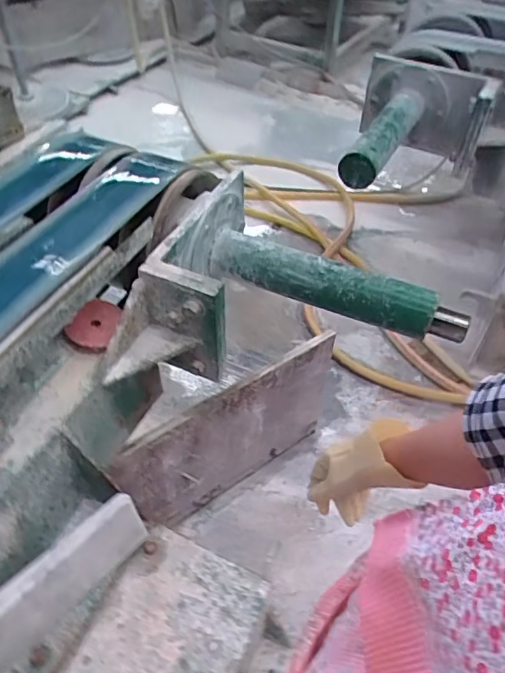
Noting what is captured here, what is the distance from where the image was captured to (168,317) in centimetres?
80.8

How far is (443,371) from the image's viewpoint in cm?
162.3

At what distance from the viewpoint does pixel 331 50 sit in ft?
8.029

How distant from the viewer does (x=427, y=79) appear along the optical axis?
131.8cm

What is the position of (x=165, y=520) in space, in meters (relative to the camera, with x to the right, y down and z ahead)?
(-0.199, 0.420, 1.184)

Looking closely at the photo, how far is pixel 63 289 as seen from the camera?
69.6 cm

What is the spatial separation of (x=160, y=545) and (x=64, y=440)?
244 millimetres

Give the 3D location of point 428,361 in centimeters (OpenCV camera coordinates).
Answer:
(55.7, 7.9, 164.0)

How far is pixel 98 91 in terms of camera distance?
2587 mm

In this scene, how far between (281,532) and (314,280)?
0.665 m

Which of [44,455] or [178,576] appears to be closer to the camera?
[44,455]

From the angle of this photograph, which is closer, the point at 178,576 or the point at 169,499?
the point at 178,576

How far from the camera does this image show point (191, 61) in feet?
8.293

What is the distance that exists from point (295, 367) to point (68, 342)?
19.77 inches

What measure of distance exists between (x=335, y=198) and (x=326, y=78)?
75.3 centimetres

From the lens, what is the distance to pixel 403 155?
2.168 m

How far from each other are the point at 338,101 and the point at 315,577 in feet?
7.039

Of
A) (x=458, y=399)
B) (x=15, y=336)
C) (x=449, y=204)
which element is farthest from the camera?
(x=449, y=204)

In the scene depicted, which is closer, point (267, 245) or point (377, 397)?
point (267, 245)

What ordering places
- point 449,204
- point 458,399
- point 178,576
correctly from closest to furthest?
point 178,576 < point 458,399 < point 449,204

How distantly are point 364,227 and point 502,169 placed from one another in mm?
635

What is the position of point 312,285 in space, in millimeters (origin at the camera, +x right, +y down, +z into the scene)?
(104, -90, 902)

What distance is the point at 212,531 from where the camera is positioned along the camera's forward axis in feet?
4.086
